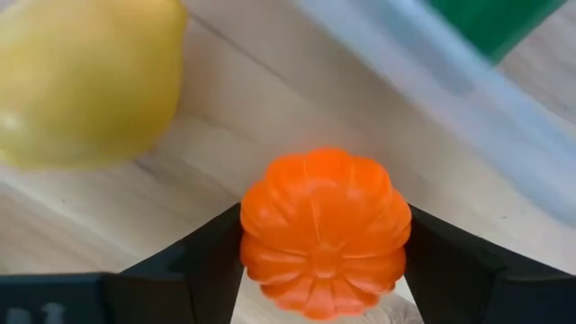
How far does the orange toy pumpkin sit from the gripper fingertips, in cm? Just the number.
3.4
